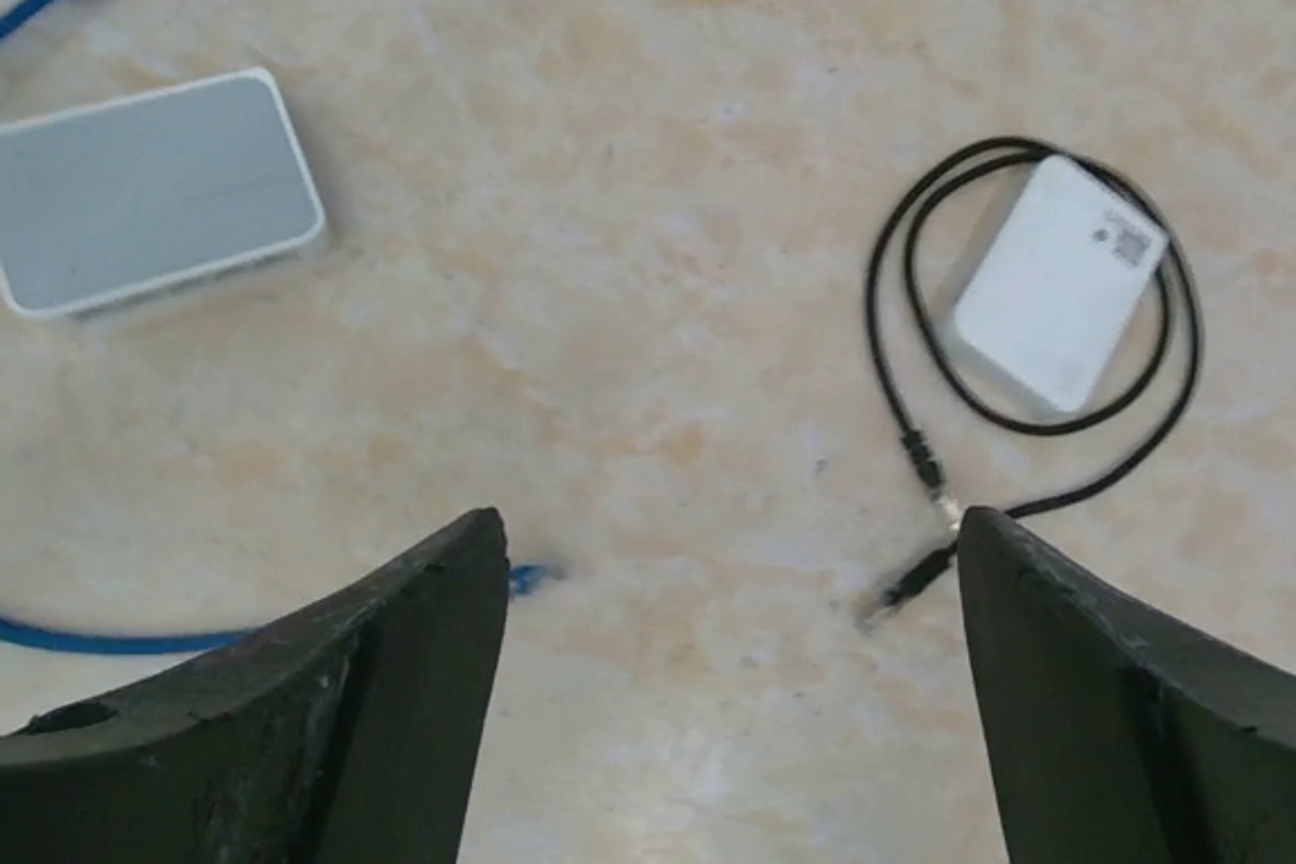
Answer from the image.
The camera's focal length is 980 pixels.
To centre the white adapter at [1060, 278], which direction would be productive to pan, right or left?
Right.
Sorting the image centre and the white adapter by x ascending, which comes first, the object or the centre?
The centre.
